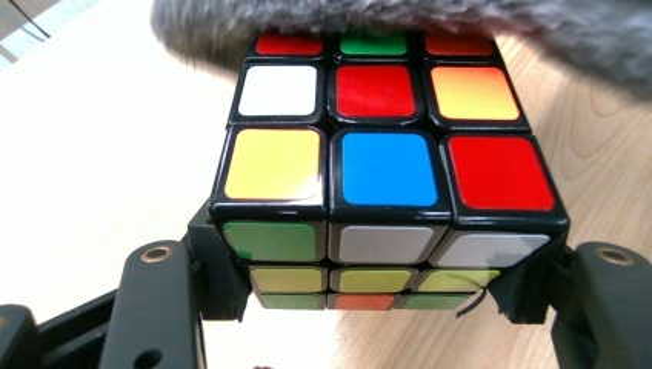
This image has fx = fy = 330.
**Is the gap between the camera and the spot at pixel (506,191) smaller than 0.1 m?
A. No B. Yes**
B

**How far away from the viewer does the spot at pixel (179,229) sit?
A. 0.824 m B. 0.192 m C. 0.398 m**
B

**Distance between the spot at pixel (80,163) and the spot at pixel (419,295) please
A. 0.519 m B. 0.254 m C. 1.063 m**
B

**What distance separates the spot at pixel (437,51) from the camera?
A. 0.389 m B. 0.083 m C. 0.038 m D. 0.179 m**
B

**The spot at pixel (419,295): more than 0.07 m from the lens or not?
A. No B. Yes**
B

**Determine whether the spot at pixel (268,71) is positioned at a distance of less than 0.2 m from the camera.
A. Yes B. No**
A

**What is the distance between the camera and the spot at pixel (80,163)?
A. 0.239 m B. 0.498 m**
A

